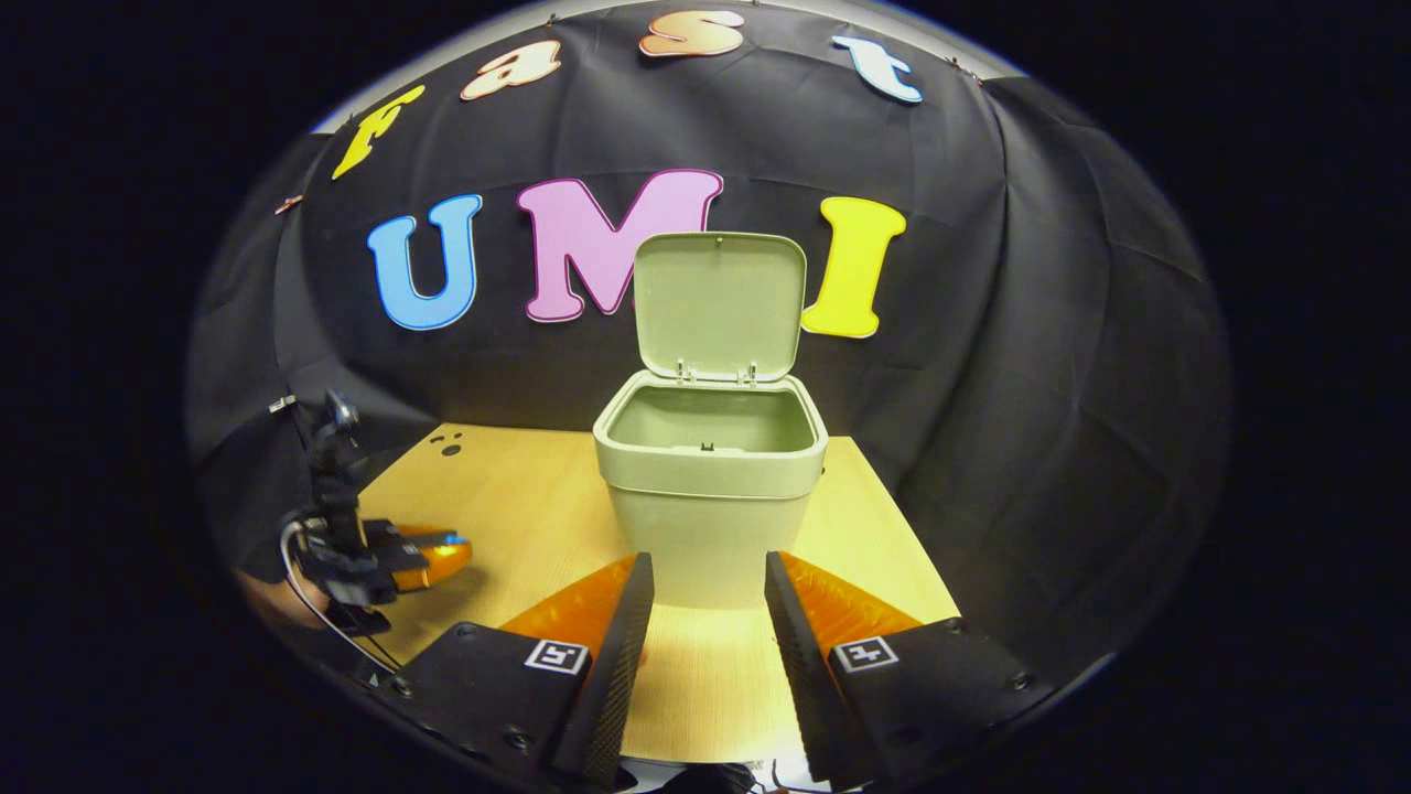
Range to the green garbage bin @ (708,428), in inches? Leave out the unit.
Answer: 19.5
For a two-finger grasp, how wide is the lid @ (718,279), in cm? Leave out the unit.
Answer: 19.3
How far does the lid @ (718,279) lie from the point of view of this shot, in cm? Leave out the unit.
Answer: 37.0
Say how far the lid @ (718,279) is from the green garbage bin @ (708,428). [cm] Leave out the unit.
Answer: 23.2
